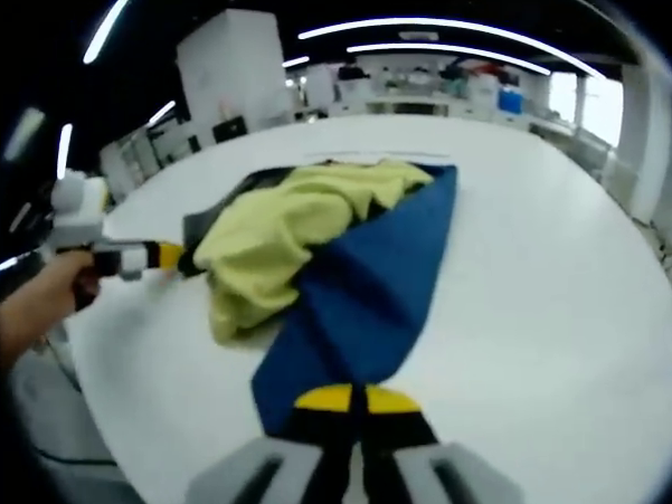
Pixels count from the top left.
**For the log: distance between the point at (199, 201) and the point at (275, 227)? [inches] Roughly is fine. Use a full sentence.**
Measured in 3D, the distance from the point at (199, 201) to the point at (275, 227) is 15 inches.

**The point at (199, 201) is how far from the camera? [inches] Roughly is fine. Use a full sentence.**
The camera sees the point at (199, 201) at a depth of 17 inches.

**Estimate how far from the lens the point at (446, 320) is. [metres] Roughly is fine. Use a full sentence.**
Looking through the camera, the point at (446, 320) is about 0.14 metres away.

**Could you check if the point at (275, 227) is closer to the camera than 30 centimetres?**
Yes

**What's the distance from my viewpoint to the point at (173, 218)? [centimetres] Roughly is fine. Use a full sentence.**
The point at (173, 218) lies at roughly 39 centimetres from the camera.

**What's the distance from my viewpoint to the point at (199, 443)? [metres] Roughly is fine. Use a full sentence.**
In this image, the depth of the point at (199, 443) is roughly 0.09 metres.

